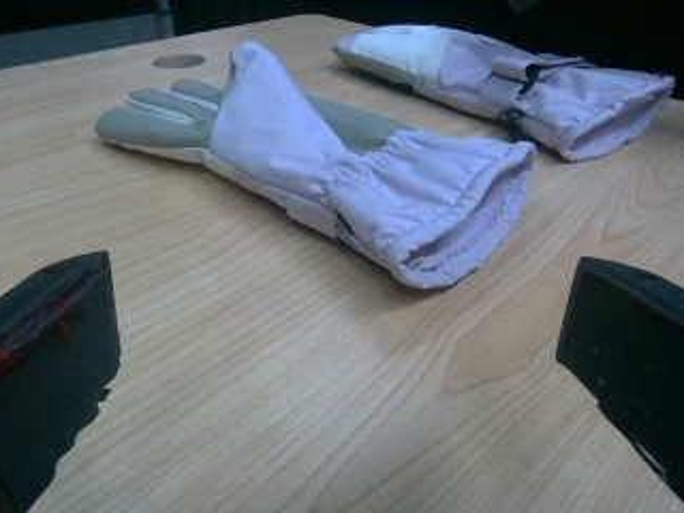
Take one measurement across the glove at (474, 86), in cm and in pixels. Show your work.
Physical size ~ 23.0 cm
Opposite edges: (340, 57), (647, 124)
Size in pixels = sqrt((647 - 340)**2 + (124 - 57)**2) = 314 px
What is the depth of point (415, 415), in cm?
14.5
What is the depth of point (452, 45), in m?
0.345
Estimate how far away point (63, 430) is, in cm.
7.4
